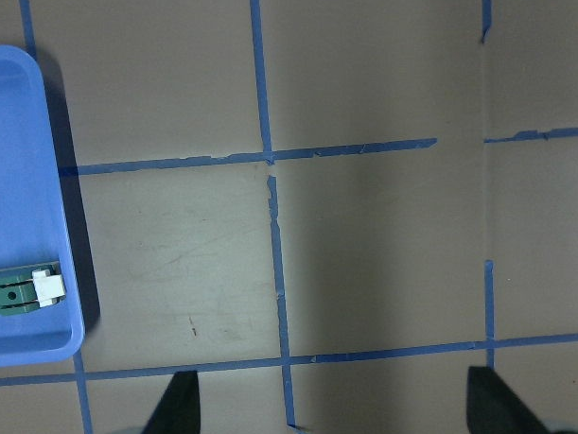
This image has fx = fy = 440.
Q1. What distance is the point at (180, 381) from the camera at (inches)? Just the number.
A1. 5.4

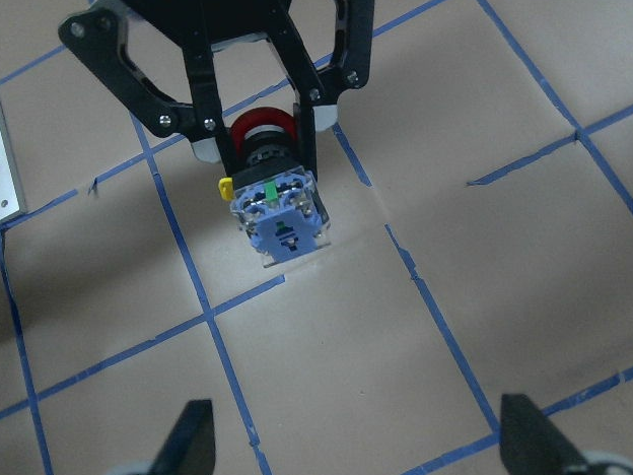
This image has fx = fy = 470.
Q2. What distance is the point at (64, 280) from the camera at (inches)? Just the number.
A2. 24.3

